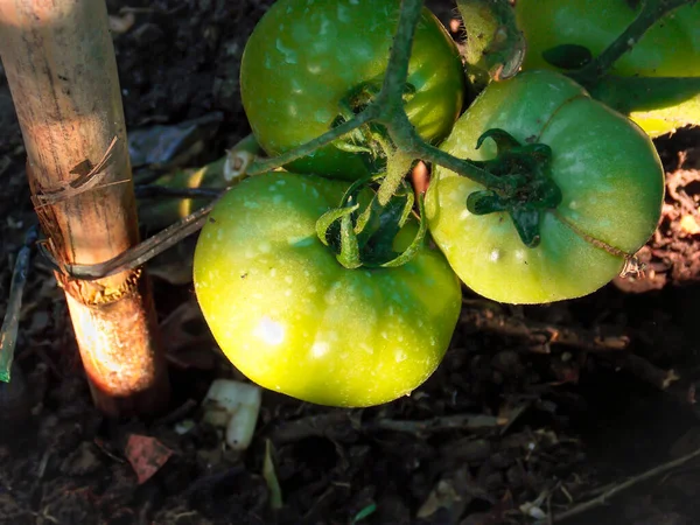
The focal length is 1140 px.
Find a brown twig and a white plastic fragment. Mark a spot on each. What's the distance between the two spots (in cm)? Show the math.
Brown twig: at (540, 330), depth ~ 41.4 cm
White plastic fragment: at (233, 410), depth ~ 40.6 cm
Difference across the image ~ 11.4 cm
Depth difference = 41.4 - 40.6 = 0.8 cm
Straight-line distance = sqrt(difference across the image**2 + depth difference**2) = sqrt(11.4**2 + 0.8**2) = 11.4 cm
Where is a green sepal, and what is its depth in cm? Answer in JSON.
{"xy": [414, 242], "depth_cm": 29.3}
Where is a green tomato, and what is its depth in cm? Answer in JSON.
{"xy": [317, 299], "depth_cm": 29.7}
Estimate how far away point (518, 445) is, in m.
0.401
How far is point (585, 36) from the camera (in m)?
0.313
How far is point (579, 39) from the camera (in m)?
0.313
